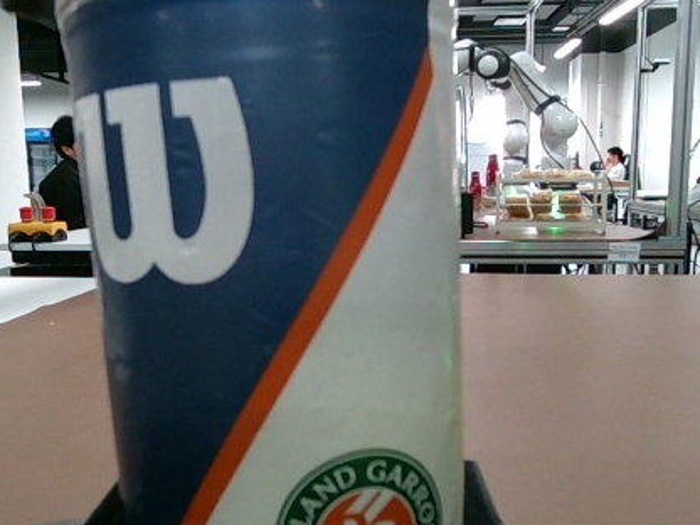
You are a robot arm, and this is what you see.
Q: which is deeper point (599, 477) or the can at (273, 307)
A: point (599, 477)
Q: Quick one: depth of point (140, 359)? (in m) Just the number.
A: 0.102
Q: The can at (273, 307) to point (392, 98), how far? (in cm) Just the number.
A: 3.5
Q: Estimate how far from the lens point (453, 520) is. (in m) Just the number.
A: 0.114
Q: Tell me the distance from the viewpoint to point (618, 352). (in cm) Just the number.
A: 65.4
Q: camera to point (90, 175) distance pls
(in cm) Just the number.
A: 10.3
